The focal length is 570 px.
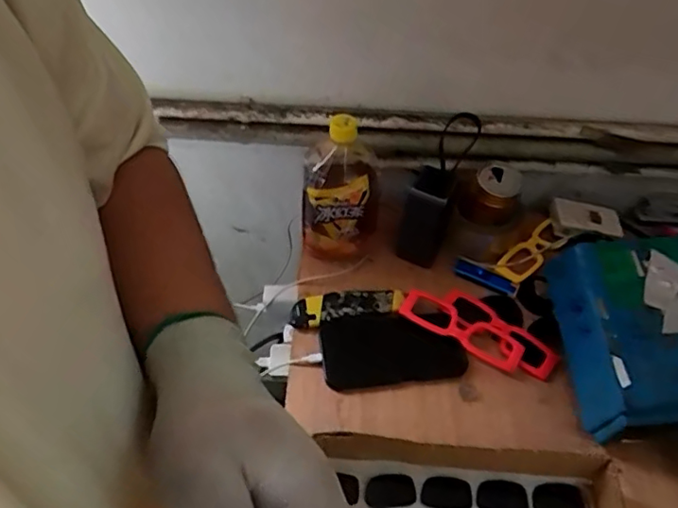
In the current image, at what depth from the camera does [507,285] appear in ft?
2.448

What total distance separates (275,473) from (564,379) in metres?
0.533

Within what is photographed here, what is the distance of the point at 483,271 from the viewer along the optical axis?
75.7 cm

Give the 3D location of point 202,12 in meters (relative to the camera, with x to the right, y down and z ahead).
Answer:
(-0.148, -0.263, 0.620)

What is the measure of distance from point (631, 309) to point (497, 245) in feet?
0.712

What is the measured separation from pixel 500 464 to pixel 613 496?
106mm

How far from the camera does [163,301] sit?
29.6 cm

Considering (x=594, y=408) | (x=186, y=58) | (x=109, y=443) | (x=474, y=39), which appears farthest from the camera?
(x=474, y=39)

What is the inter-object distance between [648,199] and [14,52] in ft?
2.722

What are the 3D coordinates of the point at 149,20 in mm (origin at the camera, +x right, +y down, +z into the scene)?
(-211, -262, 636)

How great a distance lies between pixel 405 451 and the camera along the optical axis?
0.561m

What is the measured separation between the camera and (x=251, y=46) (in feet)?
2.125

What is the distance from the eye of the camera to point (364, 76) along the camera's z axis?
934mm

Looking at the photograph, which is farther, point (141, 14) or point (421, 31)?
point (421, 31)

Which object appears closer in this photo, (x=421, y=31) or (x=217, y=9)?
(x=217, y=9)

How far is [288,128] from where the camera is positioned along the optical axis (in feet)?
2.407

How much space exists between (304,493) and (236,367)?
0.245 ft

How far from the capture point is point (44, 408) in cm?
22.1

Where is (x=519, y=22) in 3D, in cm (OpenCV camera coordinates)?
(20.9, -26.8, 66.5)

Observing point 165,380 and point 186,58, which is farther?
point 186,58

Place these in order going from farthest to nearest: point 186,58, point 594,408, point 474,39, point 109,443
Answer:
1. point 474,39
2. point 186,58
3. point 594,408
4. point 109,443

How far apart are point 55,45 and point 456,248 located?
60.0 centimetres

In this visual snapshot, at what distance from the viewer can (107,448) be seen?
250 millimetres
